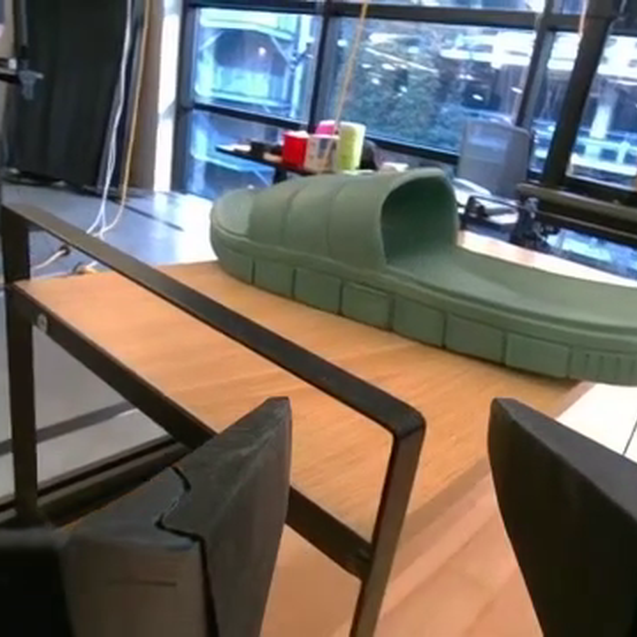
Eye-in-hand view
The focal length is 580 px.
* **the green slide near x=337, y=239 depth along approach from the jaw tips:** 5.3 inches
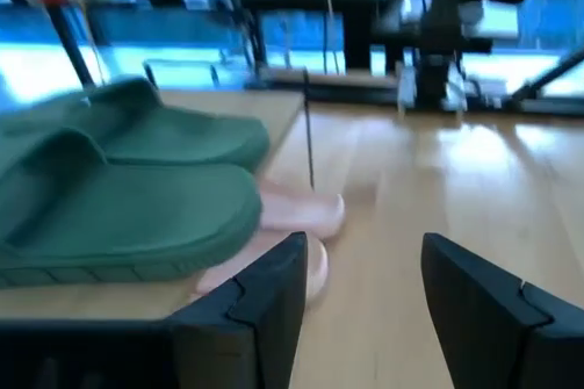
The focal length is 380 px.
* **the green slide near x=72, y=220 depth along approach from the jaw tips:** 4.3 inches
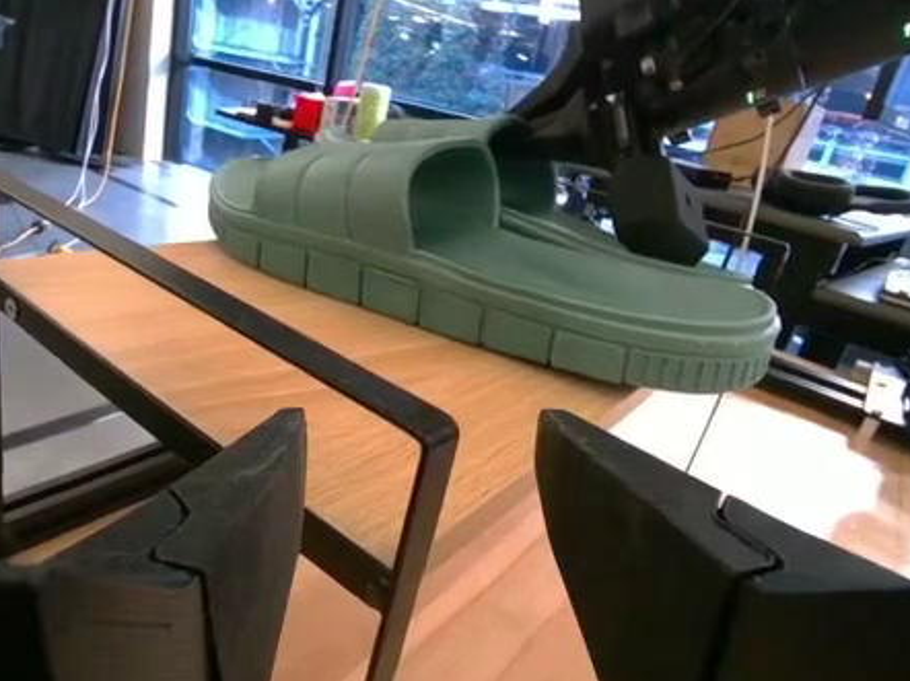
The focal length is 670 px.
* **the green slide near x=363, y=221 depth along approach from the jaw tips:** 5.2 inches
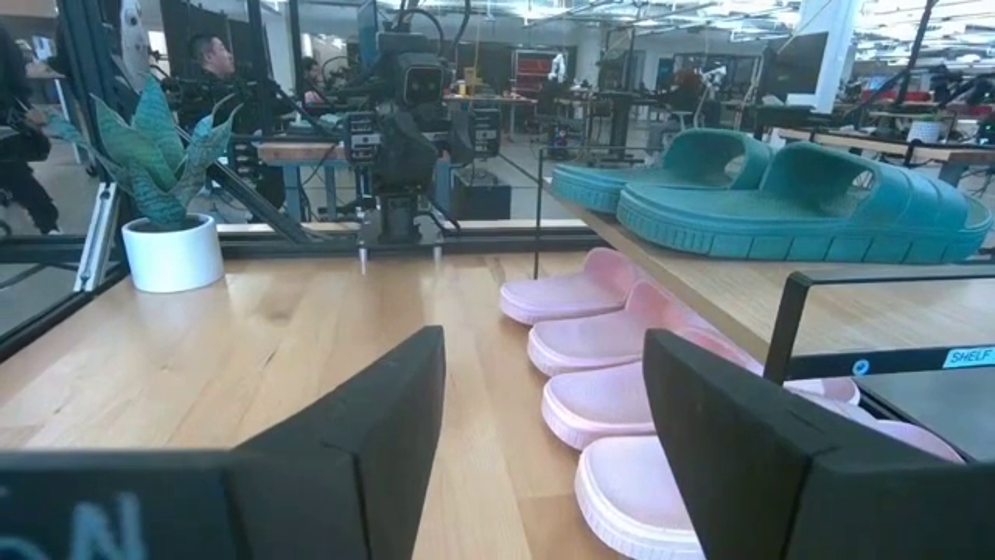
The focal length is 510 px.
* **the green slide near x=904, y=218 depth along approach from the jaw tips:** 8.1 inches
